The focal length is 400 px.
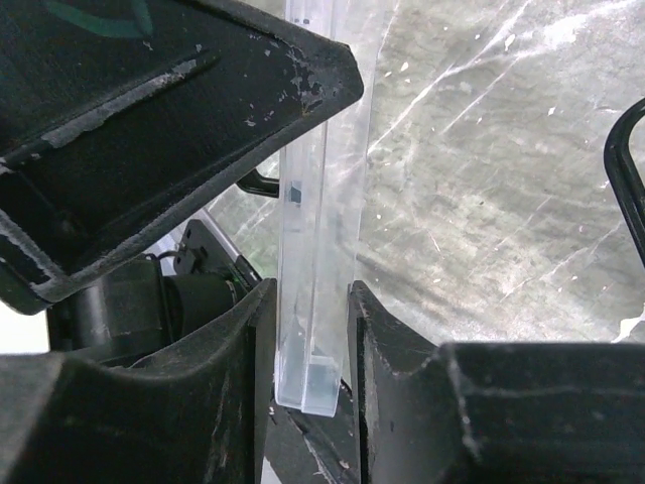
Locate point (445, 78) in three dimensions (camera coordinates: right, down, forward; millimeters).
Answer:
(73, -101, 247)

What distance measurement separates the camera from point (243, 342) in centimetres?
9.6

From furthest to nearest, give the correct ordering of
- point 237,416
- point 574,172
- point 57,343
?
point 57,343 > point 574,172 > point 237,416

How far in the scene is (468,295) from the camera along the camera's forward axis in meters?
0.237

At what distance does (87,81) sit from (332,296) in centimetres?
10.2

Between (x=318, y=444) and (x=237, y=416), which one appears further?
(x=318, y=444)

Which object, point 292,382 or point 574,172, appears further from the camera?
point 574,172

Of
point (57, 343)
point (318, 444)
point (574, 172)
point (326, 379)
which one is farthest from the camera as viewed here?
point (318, 444)

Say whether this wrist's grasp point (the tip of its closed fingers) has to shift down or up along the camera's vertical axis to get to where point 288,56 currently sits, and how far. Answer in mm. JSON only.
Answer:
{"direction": "up", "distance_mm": 54}

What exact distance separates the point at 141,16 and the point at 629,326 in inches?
8.90

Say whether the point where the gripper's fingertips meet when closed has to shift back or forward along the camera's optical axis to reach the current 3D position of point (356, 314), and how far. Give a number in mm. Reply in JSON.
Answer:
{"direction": "back", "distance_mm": 35}

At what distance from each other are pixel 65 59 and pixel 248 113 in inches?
1.20

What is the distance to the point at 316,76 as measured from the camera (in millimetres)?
84

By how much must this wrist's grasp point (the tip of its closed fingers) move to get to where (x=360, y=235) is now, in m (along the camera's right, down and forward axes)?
(0.025, -0.020, 0.140)

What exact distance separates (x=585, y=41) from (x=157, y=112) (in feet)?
0.718

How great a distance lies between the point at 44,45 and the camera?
6.2cm

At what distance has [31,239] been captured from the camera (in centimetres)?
6.6

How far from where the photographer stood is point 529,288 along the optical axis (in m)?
0.215

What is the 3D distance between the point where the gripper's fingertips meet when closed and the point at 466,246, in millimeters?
124

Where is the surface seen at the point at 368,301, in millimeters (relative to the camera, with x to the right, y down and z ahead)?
(11, 18, 116)

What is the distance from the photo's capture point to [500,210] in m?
0.225

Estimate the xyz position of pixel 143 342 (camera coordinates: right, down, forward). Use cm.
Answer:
(-13.1, 7.2, 27.6)

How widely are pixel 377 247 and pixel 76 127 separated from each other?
0.755 feet

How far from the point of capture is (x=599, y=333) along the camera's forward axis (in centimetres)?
19.4

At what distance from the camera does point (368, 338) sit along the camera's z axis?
89 mm
